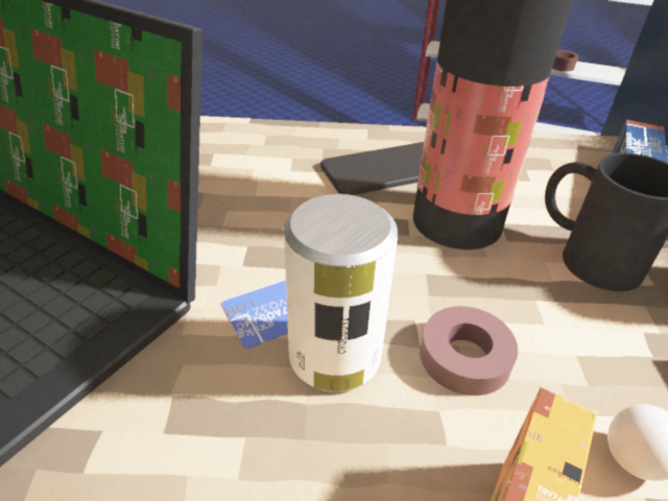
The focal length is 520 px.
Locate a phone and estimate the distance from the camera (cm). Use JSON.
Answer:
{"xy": [374, 169], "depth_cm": 56.2}

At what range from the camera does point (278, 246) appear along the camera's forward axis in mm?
469

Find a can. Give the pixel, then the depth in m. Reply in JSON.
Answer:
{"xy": [337, 289], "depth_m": 0.286}

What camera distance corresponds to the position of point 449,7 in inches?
14.74

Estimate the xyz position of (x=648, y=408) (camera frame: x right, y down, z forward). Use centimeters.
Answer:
(18.6, 9.3, 30.2)

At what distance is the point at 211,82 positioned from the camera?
2.55 meters

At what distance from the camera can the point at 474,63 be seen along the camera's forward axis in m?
0.37

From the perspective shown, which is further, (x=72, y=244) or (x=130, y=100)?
(x=72, y=244)

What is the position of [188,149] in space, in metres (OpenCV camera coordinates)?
(-0.095, -0.066, 0.340)

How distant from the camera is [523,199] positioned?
540 mm

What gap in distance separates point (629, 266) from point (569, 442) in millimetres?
233

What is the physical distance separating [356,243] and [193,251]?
0.15m

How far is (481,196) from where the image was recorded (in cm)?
43.6

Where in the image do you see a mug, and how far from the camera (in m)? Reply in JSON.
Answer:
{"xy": [620, 217], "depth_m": 0.397}

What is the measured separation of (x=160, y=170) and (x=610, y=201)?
338mm

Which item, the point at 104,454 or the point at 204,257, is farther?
the point at 204,257

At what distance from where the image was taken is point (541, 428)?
247mm

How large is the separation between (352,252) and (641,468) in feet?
0.68

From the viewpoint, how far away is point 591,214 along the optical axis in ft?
1.37
